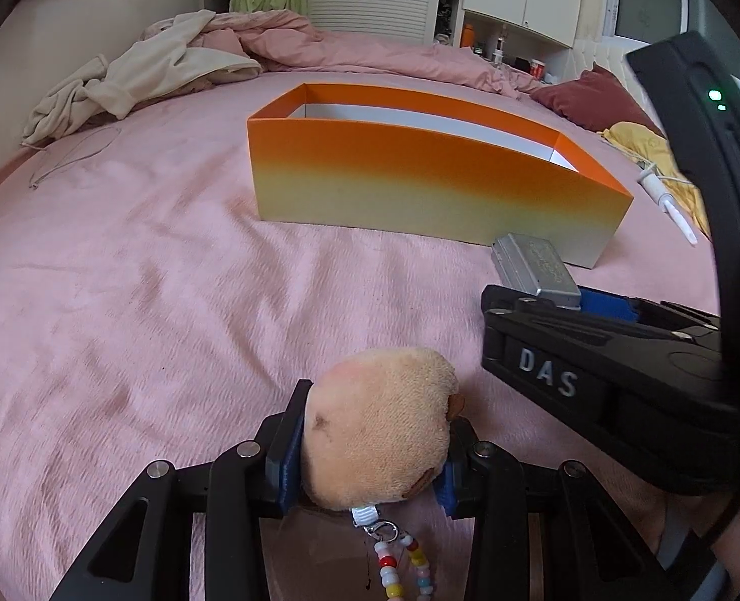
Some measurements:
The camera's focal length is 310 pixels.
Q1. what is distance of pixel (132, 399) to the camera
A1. 9.1 cm.

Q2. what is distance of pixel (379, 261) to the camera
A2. 16.2 cm.

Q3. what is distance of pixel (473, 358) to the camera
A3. 12.7 cm.

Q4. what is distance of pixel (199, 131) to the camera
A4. 31.5 cm.

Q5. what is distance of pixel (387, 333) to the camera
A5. 13.3 cm.

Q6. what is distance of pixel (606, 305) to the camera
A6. 12.6 cm.

